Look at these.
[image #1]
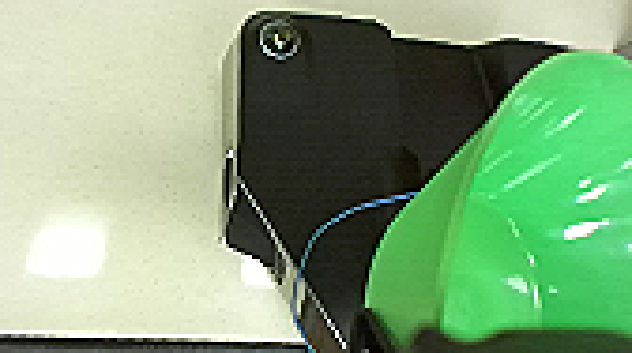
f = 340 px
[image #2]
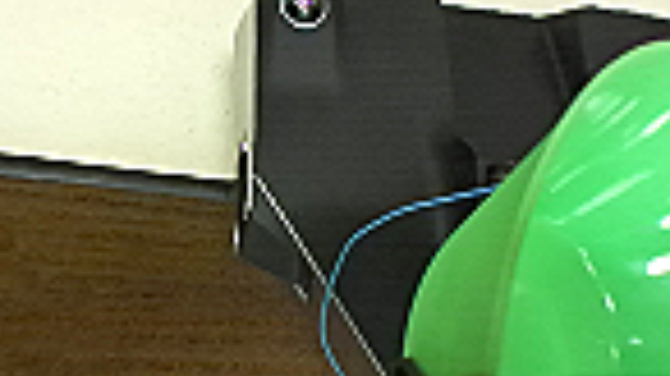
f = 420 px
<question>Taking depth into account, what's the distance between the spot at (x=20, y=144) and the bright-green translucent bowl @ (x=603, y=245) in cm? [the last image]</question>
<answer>79.3</answer>
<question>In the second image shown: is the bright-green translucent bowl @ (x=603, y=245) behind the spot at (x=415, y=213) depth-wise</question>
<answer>no</answer>
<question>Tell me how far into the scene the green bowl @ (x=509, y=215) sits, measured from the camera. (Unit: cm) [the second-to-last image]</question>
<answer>19.6</answer>
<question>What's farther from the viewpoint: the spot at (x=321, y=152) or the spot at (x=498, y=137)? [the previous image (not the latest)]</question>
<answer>spot at (x=321, y=152)</answer>
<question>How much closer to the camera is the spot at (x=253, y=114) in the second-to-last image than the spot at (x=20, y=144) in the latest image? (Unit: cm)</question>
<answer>26.3</answer>
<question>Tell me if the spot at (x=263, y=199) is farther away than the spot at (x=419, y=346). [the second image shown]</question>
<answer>yes</answer>
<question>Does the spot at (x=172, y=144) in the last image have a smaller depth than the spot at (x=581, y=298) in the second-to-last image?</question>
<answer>no</answer>
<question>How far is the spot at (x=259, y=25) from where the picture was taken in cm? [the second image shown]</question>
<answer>42.1</answer>
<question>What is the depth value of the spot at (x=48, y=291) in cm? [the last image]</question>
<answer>63.2</answer>
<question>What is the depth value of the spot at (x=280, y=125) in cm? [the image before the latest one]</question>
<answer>40.8</answer>
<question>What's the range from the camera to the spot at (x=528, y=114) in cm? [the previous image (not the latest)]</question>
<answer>18.4</answer>
